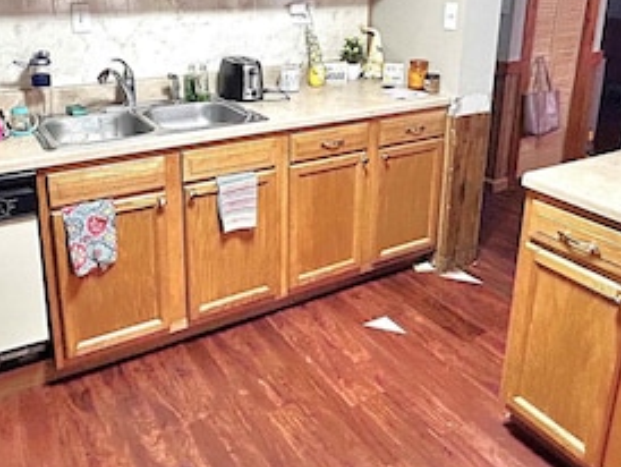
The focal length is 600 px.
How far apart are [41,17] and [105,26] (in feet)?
0.83

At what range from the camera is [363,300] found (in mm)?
2794

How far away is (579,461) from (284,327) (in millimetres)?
1165

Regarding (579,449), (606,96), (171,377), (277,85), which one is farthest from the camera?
(606,96)

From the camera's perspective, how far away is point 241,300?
2473 mm

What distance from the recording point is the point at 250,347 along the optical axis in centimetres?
246

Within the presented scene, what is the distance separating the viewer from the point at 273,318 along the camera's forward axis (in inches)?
104

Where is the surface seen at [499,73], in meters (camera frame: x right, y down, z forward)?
(1.18, -1.02, 3.67)

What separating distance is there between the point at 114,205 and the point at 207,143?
0.39m

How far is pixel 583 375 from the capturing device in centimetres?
176

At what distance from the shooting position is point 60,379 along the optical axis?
2.22m

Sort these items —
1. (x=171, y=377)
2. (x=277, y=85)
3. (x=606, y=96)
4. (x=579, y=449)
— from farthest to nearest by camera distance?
(x=606, y=96)
(x=277, y=85)
(x=171, y=377)
(x=579, y=449)

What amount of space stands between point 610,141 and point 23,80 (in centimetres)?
444

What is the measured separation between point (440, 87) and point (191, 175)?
1.28 metres

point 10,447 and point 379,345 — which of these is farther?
point 379,345

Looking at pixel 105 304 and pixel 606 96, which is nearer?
pixel 105 304

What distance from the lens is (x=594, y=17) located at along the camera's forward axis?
3946 millimetres

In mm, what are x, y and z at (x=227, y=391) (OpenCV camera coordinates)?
(-303, 533, 2232)

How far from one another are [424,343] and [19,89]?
191cm

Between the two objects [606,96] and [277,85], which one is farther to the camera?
[606,96]

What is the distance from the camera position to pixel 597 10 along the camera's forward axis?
3.92 metres

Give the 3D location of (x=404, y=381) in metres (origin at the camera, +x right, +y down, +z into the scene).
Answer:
(0.33, 0.51, 2.31)

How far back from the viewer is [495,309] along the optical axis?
2.77 meters
